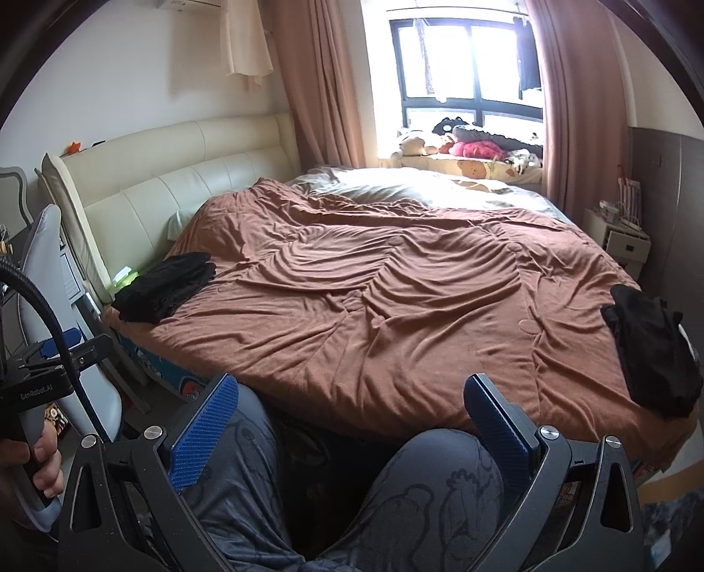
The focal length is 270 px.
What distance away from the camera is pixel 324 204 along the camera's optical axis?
1169 millimetres

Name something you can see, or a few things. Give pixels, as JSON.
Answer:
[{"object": "small white cabinet", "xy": [625, 238]}]

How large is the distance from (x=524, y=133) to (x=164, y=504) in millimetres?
2806

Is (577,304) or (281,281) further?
(281,281)

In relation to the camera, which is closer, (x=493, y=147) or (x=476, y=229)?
(x=476, y=229)

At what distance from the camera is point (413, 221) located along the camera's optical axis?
2.812ft

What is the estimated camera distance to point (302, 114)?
5.165 feet

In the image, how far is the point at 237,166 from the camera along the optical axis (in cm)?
144.6

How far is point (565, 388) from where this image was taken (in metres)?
0.28

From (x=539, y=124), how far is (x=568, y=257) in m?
2.11

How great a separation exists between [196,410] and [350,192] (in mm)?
1225

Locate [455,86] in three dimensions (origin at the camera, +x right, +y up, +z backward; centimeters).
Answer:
(93.2, 192.1, -179.1)

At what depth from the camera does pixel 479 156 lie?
5.088 feet

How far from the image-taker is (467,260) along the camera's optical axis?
2.121 feet

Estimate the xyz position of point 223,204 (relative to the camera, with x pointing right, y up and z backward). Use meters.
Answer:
(-0.522, 0.409, -1.026)

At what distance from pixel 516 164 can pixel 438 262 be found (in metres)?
1.37

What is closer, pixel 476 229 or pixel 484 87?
pixel 476 229

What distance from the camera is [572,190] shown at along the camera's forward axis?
120.3 cm
